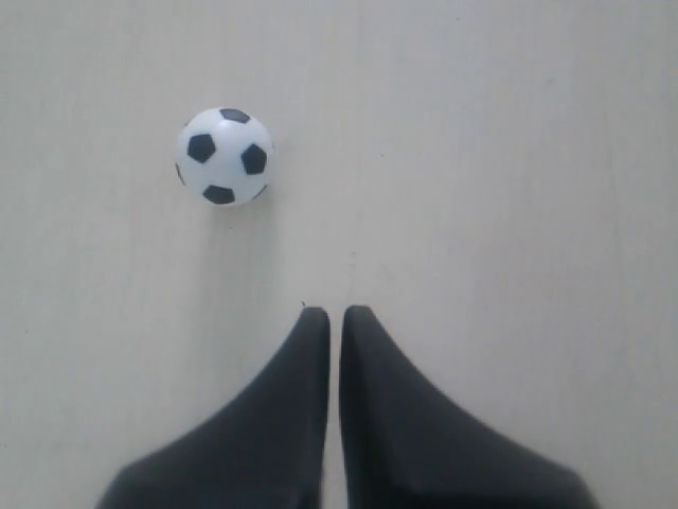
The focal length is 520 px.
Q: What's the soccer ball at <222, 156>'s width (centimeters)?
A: 3.2 centimeters
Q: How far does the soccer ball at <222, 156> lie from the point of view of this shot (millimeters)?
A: 169 millimeters
